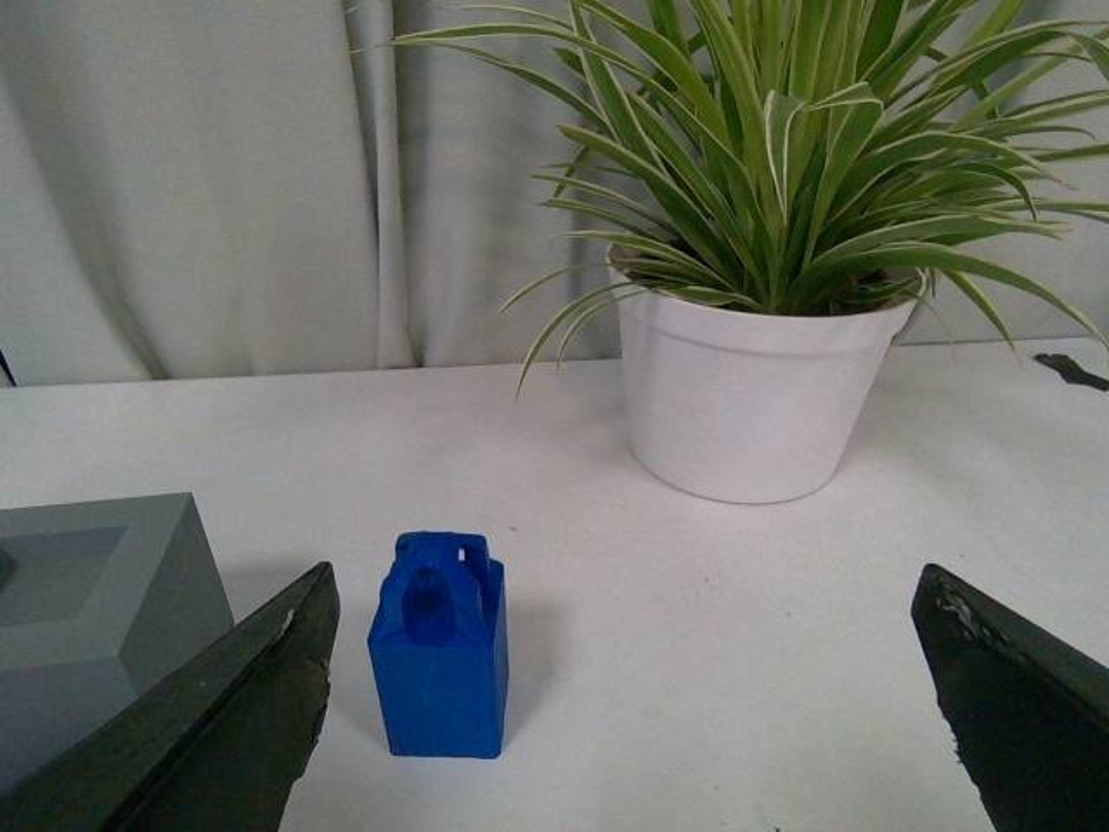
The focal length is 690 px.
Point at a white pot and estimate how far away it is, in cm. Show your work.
Location: (754, 399)
Edges: (624, 393), (863, 403)
Size in the image = sqrt((863 - 624)^2 + (403 - 393)^2) = 239 px
True size: about 14.3 cm
Depth = focal length * true size / size in the image = 690 * 14.3 / 239 = 41.3 cm
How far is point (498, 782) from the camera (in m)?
0.273
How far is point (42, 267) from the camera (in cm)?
50.3
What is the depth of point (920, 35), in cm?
32.6
